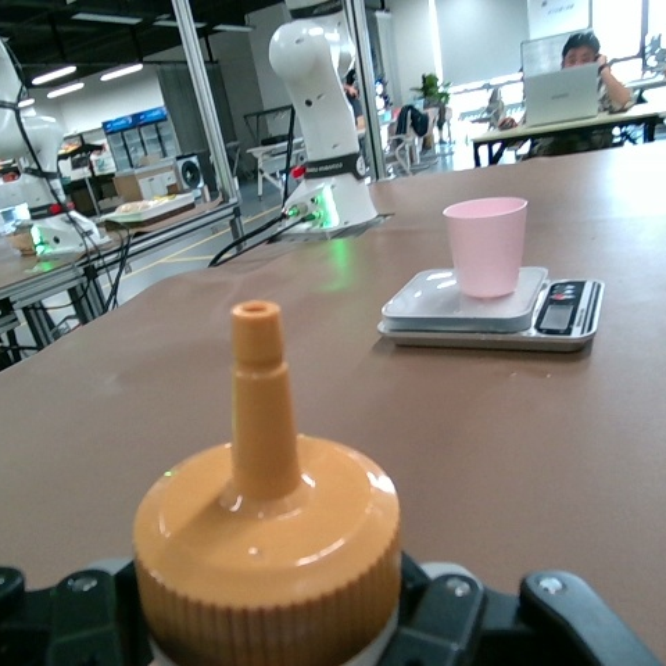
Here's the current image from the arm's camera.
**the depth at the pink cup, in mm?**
around 480 mm

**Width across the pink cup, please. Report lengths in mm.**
around 64 mm

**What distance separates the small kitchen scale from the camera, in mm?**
around 497 mm

